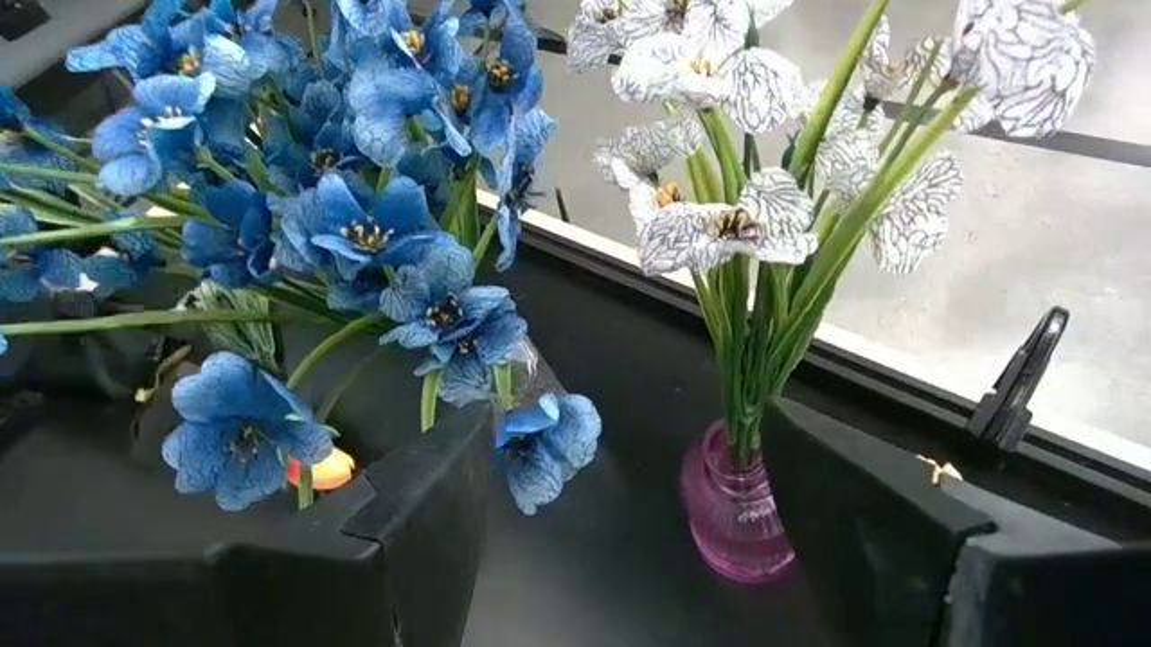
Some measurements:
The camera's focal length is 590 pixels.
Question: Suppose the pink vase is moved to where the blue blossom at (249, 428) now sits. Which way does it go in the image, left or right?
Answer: Left

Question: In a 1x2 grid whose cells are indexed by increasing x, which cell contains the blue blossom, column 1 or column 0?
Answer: Column 0

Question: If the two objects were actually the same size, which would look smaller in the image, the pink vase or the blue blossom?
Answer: The pink vase

